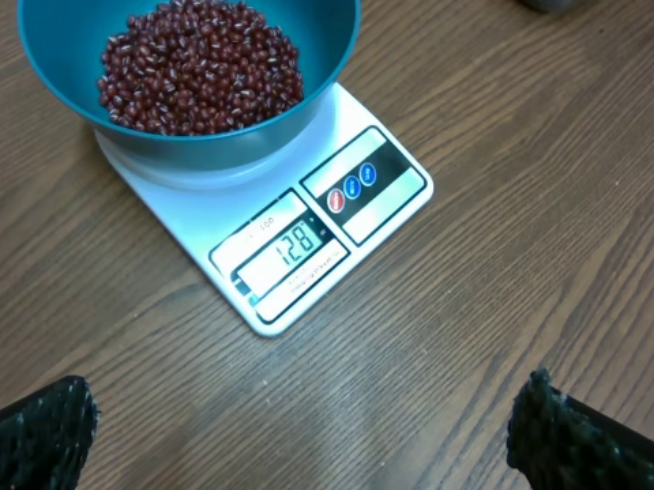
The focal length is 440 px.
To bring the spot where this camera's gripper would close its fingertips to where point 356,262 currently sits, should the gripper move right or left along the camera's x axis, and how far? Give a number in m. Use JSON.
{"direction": "right", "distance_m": 0.022}

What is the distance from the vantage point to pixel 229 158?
225 mm

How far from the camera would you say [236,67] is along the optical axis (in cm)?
26.1

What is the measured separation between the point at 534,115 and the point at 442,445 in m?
0.25

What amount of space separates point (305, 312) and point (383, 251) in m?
0.07

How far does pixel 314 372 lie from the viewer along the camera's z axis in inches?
10.27

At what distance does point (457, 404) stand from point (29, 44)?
0.956 ft

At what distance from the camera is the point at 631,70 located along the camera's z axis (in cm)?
36.7

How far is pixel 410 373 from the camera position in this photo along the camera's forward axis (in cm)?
26.6

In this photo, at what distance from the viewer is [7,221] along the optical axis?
27.3cm

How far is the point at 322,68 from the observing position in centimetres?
26.9

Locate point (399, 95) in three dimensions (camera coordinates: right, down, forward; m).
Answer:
(0.054, -0.112, 0.335)

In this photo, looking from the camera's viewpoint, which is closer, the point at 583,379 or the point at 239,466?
the point at 239,466

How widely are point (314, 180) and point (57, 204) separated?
0.17m

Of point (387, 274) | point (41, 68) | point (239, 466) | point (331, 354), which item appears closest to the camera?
point (41, 68)

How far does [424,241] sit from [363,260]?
44 mm

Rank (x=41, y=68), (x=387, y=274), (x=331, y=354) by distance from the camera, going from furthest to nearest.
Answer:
(x=387, y=274), (x=331, y=354), (x=41, y=68)

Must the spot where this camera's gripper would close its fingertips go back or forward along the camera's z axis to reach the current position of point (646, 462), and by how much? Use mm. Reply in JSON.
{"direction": "back", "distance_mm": 31}

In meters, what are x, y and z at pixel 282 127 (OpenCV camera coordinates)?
(-0.021, -0.056, 0.211)

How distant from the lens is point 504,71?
353mm

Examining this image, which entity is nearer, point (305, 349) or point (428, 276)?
point (305, 349)

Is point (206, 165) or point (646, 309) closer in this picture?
point (206, 165)

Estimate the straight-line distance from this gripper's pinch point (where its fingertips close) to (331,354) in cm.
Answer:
17.3

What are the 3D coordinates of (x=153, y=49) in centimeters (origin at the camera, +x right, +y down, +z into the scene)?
(-10.3, -11.6, 25.7)

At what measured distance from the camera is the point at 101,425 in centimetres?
23.9

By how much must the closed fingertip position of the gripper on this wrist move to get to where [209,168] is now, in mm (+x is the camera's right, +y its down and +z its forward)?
(-59, -75, 140)

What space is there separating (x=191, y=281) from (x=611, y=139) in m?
0.32
